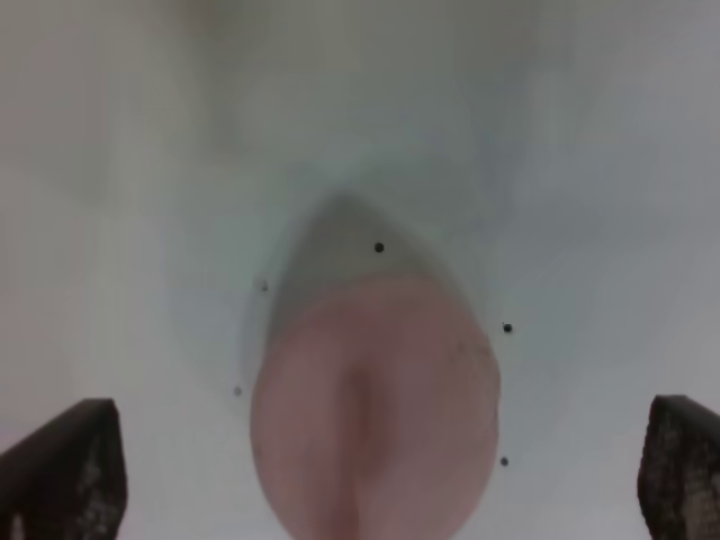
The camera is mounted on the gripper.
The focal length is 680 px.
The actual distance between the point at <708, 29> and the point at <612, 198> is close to 2 inches.
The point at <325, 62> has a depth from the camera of 7 inches.
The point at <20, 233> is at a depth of 7 inches.
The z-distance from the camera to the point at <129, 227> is 7 inches.
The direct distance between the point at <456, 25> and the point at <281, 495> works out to 5 inches.
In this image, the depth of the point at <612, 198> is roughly 7 inches.
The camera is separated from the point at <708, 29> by 7 inches.
